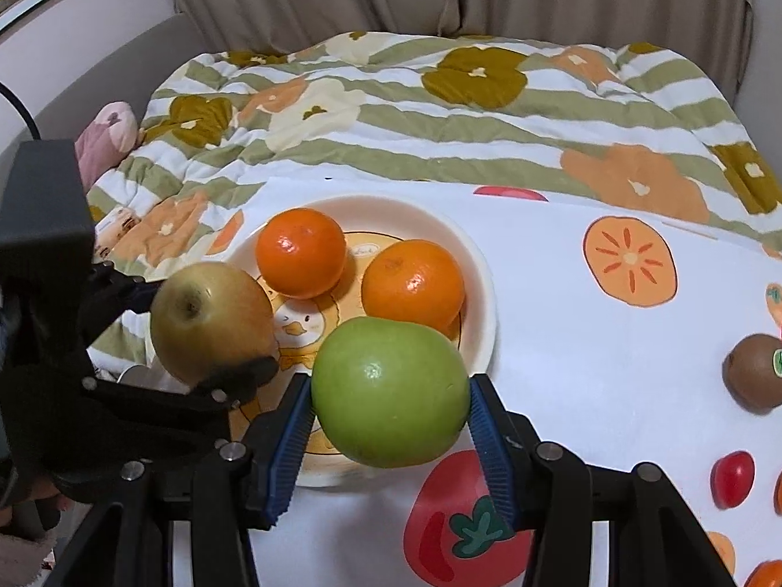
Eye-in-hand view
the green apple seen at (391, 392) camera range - 10 cm
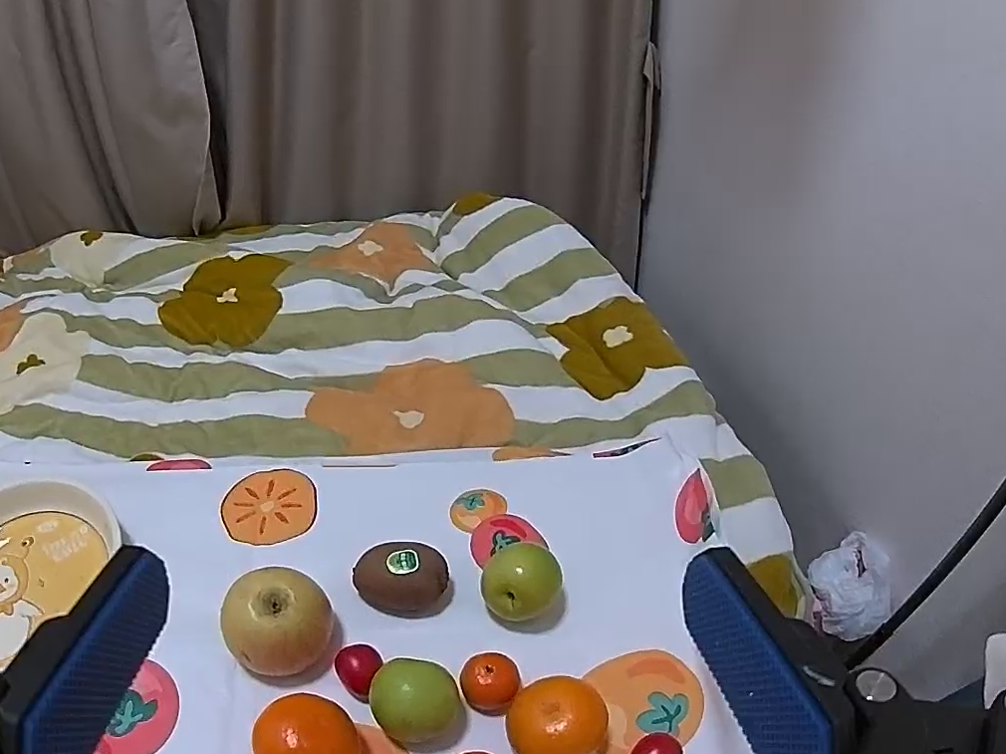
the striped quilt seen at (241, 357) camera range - 98 cm
